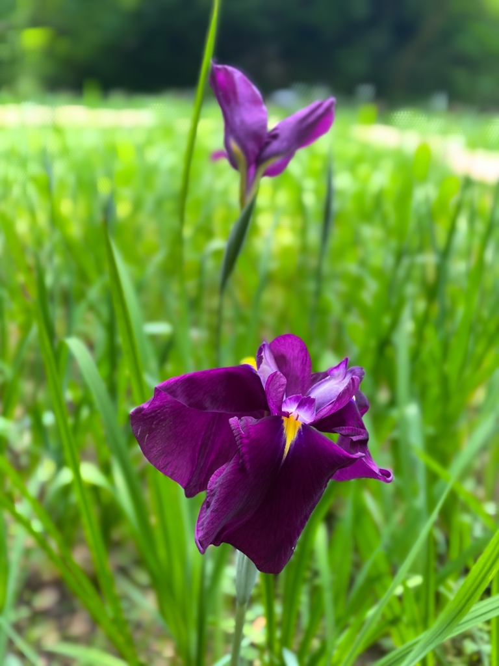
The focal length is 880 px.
<question>From where this photo was taken, how far away is the drooping purple petal at 268,491, in cm? Just the number.</question>
<answer>36.4</answer>
<question>Could you tell me how far apart the drooping purple petal at 268,491 and the blade of grass at 114,441 really are, in cm? Just the number.</question>
<answer>18.6</answer>
